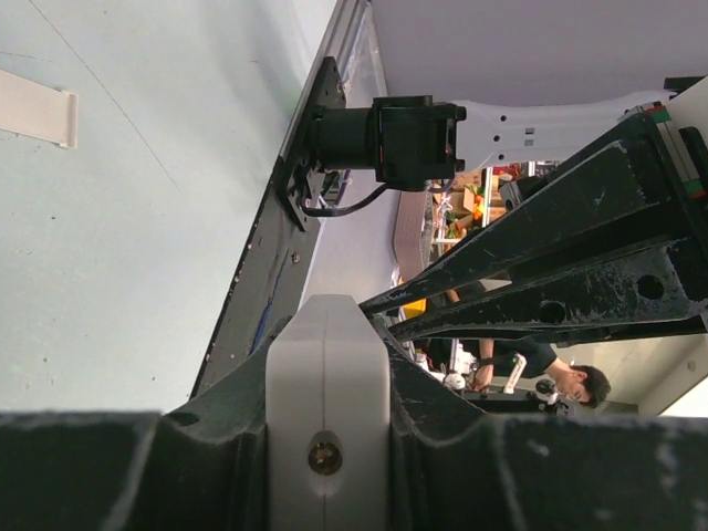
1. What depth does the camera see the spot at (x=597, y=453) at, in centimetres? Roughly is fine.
About 4 centimetres.
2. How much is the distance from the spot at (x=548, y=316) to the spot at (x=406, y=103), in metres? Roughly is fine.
About 0.33 metres.
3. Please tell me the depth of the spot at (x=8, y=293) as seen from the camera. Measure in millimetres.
About 200 millimetres.
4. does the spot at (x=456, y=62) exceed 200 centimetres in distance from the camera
Nope.
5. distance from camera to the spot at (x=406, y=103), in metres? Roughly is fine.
About 0.44 metres.
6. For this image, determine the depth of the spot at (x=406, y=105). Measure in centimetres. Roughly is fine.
About 44 centimetres.
